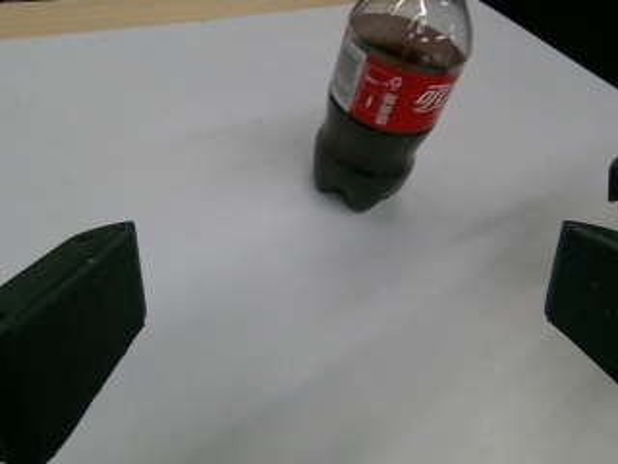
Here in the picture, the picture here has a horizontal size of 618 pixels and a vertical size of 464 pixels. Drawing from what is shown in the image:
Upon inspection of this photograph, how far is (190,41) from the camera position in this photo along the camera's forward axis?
352 millimetres

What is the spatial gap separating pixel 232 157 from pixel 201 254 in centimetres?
7.9

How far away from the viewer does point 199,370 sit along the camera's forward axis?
0.186 meters

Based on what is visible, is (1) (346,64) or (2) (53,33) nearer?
(1) (346,64)

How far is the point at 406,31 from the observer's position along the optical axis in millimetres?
188

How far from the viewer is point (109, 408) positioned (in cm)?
17.0

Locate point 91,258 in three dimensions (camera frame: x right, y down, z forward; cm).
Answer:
(-3.9, 0.5, 7.5)

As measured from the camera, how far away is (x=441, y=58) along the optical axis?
7.51 inches

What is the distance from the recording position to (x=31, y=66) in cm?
29.3

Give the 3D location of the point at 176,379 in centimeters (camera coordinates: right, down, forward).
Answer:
(-5.7, 6.4, 18.2)

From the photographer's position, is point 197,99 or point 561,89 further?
point 561,89

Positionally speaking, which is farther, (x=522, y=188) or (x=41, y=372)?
(x=522, y=188)

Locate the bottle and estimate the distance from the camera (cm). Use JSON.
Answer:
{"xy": [387, 107], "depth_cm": 20.3}

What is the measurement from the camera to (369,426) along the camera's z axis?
185mm

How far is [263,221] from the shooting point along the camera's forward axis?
9.69 inches

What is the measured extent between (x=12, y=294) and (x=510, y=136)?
0.380 m

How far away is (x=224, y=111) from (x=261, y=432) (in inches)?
8.55
